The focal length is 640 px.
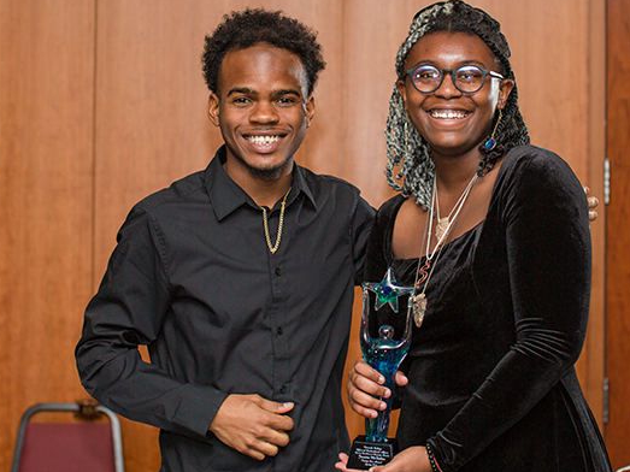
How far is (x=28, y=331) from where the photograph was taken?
271 cm

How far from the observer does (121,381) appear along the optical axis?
1525 millimetres

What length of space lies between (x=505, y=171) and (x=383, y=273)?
0.43m

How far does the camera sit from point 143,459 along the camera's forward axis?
8.71ft

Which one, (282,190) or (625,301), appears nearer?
(282,190)

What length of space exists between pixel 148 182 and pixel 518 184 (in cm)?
183

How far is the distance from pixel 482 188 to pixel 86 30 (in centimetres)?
200

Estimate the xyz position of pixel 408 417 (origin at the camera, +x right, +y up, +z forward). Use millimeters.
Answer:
(197, -380, 1326)

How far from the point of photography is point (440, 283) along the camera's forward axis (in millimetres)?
1254

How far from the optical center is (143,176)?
8.68 ft

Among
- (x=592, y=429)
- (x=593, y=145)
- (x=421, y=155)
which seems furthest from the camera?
(x=593, y=145)

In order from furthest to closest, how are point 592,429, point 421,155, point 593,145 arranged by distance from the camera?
point 593,145
point 421,155
point 592,429

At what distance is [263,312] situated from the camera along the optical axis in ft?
5.13

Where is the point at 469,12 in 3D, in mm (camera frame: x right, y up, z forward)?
(314, 455, 1281)

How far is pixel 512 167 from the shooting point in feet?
3.84

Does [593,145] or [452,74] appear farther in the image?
[593,145]

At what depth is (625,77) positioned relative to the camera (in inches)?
96.7

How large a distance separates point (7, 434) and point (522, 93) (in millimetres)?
2501

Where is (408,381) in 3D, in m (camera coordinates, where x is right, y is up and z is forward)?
(0.20, -0.31, 1.36)

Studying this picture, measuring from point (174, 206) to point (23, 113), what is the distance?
1.41 m

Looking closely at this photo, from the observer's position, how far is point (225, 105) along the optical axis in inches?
63.9

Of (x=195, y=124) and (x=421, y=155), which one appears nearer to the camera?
(x=421, y=155)

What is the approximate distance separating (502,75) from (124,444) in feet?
7.00
